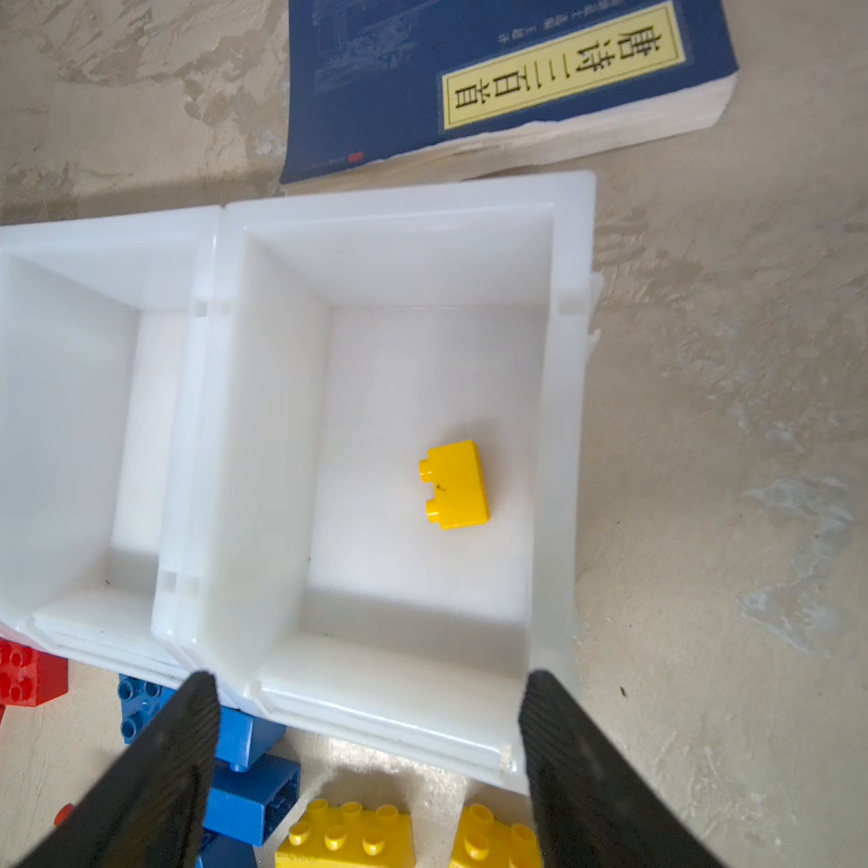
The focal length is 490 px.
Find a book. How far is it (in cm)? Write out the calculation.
Pixel: (433, 88)
Opposite edges: (291, 94), (730, 94)
Apparent size = 730 - 291 = 439 px
Actual size ~ 19.2 cm
Depth = focal length * actual size / apparent size = 490 * 19.2 / 439 = 21.4 cm
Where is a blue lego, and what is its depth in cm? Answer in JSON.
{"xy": [250, 803], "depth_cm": 20.0}
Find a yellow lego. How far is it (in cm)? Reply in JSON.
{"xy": [453, 471], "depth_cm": 19.9}
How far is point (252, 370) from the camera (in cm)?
17.8
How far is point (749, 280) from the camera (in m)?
0.19
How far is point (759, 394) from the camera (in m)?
0.18
